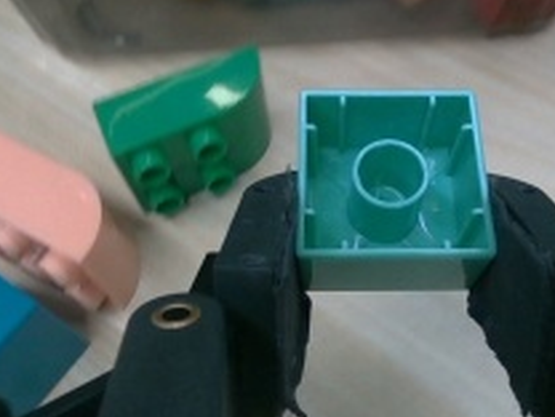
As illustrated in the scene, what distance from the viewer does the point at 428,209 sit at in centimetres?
9.7

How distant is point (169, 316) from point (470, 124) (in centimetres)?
5.5

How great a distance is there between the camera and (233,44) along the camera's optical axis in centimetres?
20.2

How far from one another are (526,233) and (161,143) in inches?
4.10

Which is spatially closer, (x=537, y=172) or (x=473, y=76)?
(x=537, y=172)

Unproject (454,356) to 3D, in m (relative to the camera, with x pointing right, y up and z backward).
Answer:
(0.046, -0.039, -0.149)

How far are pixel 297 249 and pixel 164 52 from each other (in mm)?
140

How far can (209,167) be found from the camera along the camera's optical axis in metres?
0.168

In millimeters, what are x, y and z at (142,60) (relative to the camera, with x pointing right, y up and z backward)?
(-47, 53, -209)

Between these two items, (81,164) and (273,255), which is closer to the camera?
(273,255)

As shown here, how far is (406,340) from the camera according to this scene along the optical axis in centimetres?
15.2

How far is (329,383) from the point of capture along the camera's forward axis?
0.149 metres

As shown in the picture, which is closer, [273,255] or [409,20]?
[273,255]

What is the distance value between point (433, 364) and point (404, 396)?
0.011 metres

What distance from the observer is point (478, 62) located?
0.646 feet

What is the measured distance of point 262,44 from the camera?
0.662 feet

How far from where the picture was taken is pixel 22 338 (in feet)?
0.442

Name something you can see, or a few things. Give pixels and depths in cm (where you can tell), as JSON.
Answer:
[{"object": "green brick", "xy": [185, 134], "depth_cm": 15.6}, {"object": "light teal square brick", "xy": [388, 188]}, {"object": "peach curved brick", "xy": [14, 204], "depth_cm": 14.6}]
